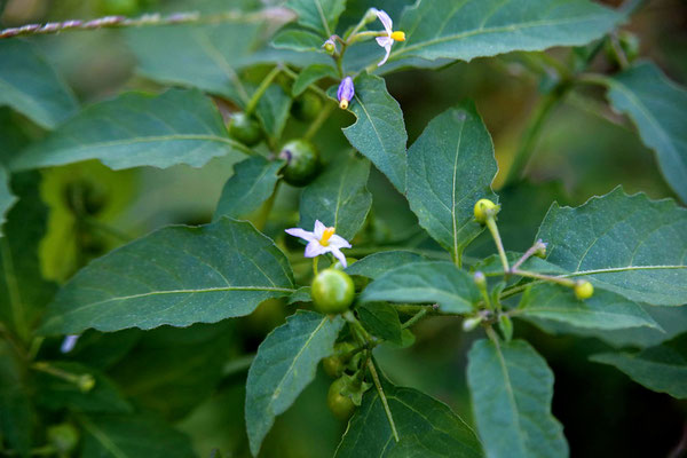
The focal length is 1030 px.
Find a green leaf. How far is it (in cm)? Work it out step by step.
Location: (174, 279)
Opposite edges: (48, 307), (284, 257)
Size in the image = √((284 − 48)² + (307 − 257)²) = 241 px
True size ≈ 4.5 cm
Distance = focal length × true size ÷ size in the image = 1030 × 4.5 ÷ 241 = 19.2 cm
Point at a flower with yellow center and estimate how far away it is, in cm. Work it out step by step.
Location: (322, 242)
Opposite edges: (286, 229), (349, 247)
Size in the image = √((349 − 286)² + (247 − 229)²) = 66 px
True size ≈ 1.2 cm
Distance = focal length × true size ÷ size in the image = 1030 × 1.2 ÷ 66 = 18.7 cm
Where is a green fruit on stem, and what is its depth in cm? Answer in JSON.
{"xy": [332, 291], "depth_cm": 17.0}
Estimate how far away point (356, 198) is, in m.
0.195
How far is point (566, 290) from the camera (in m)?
0.172
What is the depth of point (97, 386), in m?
0.214
